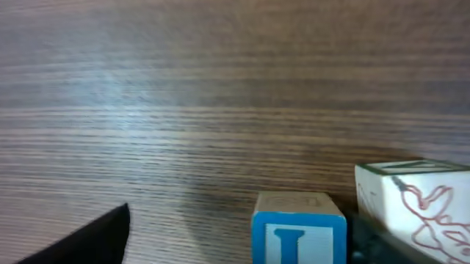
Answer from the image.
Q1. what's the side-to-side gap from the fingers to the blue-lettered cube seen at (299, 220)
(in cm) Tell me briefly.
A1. Best guess: 2.2 centimetres to the right.

